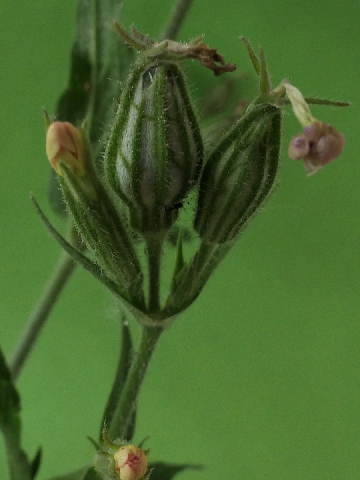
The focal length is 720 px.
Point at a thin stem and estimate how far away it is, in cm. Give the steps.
Location: (41, 313)
Edges: (13, 379), (69, 257)
Span in pixels = √((69 − 13)² + (379 − 257)²) = 134 px
True span ≈ 2.0 cm
Distance from the camera = focal length × true span / span in pixels = 720 × 2.0 / 134 = 10.7 cm
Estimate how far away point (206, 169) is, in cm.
7.5
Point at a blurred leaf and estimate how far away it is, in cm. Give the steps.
Location: (120, 379)
Edges: (101, 441), (124, 314)
Span in pixels = √((124 − 101)² + (441 − 314)²) = 129 px
True span ≈ 1.6 cm
Distance from the camera = focal length × true span / span in pixels = 720 × 1.6 / 129 = 8.9 cm
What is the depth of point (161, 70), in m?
0.069
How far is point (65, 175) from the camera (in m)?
0.072
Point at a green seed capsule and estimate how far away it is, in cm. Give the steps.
Location: (154, 146)
Edges: (150, 232), (157, 62)
Span in pixels = √((157 − 150)² + (232 − 62)²) = 170 px
True span ≈ 1.7 cm
Distance from the camera = focal length × true span / span in pixels = 720 × 1.7 / 170 = 7.2 cm
